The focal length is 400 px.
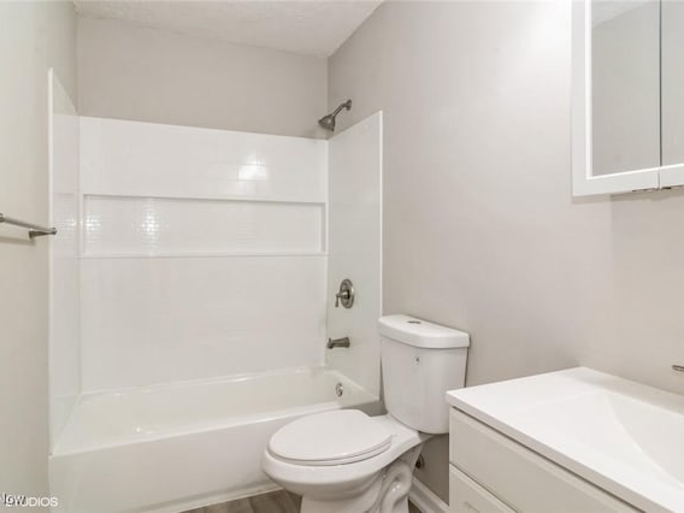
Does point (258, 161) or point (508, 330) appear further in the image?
point (258, 161)

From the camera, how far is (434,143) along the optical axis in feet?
5.61

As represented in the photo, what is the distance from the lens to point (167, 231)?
7.93ft

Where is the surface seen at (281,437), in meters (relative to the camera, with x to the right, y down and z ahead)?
(-0.23, 0.68, 1.51)

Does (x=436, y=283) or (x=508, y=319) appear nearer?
(x=508, y=319)

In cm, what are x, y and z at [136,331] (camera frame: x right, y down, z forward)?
(-120, 44, 234)

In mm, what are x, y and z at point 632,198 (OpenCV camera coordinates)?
(722, -145, 988)

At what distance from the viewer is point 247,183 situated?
8.39 feet

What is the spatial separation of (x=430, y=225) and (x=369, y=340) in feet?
2.65

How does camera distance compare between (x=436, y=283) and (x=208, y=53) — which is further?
(x=208, y=53)

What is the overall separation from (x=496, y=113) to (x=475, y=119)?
0.34 feet

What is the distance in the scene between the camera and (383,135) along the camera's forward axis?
2075mm

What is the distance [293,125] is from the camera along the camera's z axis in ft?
8.97

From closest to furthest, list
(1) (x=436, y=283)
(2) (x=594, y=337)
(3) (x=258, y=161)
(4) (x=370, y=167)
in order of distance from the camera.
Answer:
1. (2) (x=594, y=337)
2. (1) (x=436, y=283)
3. (4) (x=370, y=167)
4. (3) (x=258, y=161)

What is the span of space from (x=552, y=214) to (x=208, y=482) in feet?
5.82

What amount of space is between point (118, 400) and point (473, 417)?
82.9 inches

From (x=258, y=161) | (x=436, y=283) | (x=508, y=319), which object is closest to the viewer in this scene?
(x=508, y=319)

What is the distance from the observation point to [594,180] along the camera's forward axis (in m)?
1.01

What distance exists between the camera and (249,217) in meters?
2.61

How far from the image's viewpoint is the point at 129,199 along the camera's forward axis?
2338mm

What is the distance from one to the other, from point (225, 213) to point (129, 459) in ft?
4.70

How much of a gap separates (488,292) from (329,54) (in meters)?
2.09

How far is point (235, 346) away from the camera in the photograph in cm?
254
